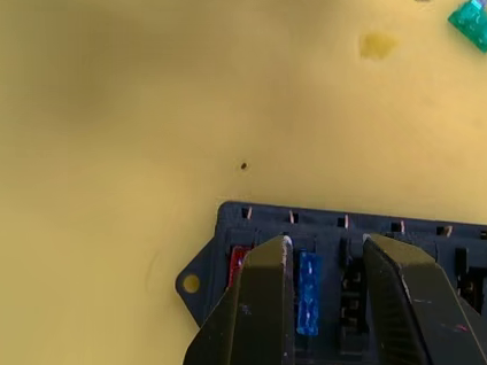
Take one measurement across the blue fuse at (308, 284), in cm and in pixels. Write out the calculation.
True span ≈ 2.0 cm
Edges: (307, 335), (310, 253)
Apparent span = √((310 - 307)² + (335 - 253)²) = 82 px
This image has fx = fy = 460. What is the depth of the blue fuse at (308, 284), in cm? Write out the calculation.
Depth = focal length · true span / apparent span = 460 · 2.0 / 82 = 11.2 cm
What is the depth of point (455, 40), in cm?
15.8
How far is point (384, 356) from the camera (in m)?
0.08
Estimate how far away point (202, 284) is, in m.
0.13
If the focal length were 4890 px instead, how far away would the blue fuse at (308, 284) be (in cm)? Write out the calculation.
Depth = focal length · true span / apparent span = 4890 · 2.0 / 82 = 119.3 cm
